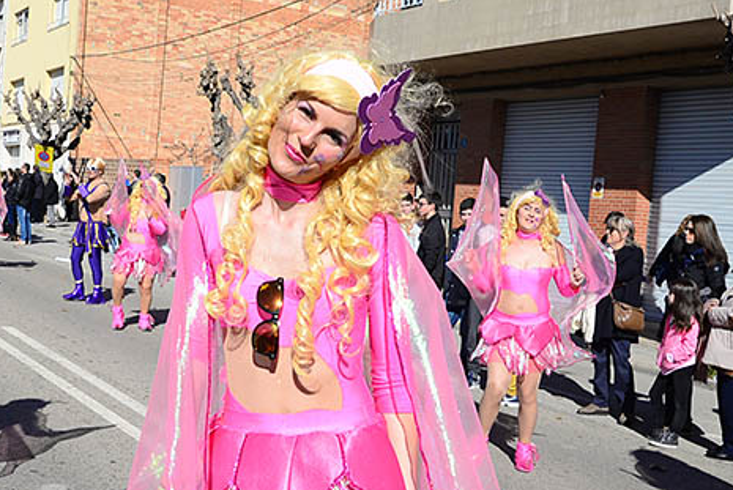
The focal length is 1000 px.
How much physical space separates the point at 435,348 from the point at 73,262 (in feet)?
39.7

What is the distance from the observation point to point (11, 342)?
9.87m

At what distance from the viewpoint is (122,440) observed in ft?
21.0

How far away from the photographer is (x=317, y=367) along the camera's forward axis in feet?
7.70

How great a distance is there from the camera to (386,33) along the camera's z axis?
1976 centimetres

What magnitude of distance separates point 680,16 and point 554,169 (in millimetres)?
4628

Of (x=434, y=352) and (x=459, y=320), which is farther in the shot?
(x=459, y=320)

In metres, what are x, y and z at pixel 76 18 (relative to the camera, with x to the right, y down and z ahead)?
(-10.70, -8.39, 36.57)

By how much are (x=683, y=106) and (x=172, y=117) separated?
25525 millimetres

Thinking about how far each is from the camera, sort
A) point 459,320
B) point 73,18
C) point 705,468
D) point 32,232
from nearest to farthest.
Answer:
1. point 705,468
2. point 459,320
3. point 32,232
4. point 73,18

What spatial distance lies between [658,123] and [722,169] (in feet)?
4.54

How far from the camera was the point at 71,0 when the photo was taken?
3721 centimetres

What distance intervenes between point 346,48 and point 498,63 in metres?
16.7

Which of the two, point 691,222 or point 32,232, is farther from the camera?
point 32,232

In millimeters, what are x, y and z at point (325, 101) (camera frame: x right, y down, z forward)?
(-98, -330, 2350)

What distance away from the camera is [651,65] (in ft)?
54.8

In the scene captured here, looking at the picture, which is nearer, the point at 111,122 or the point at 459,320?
the point at 459,320

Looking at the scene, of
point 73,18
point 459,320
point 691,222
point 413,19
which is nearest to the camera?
point 691,222

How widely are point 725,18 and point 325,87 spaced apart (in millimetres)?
12240

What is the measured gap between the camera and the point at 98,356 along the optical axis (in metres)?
9.45

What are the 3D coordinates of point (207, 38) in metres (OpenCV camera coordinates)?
(-6.22, -8.01, 39.09)

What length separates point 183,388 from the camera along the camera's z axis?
2.31 metres

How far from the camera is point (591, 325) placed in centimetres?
915
